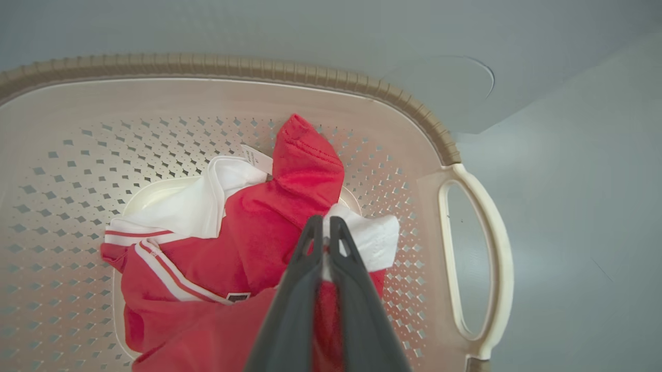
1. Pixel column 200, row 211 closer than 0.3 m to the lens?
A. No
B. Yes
B.
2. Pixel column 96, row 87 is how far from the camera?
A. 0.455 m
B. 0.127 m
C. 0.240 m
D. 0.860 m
B.
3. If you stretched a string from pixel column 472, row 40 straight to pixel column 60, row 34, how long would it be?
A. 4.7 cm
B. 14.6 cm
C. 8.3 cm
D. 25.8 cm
D.
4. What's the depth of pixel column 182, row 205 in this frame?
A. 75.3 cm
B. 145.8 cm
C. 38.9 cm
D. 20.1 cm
D.
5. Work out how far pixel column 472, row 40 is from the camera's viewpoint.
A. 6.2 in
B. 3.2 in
A.
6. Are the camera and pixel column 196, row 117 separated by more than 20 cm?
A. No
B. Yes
A.
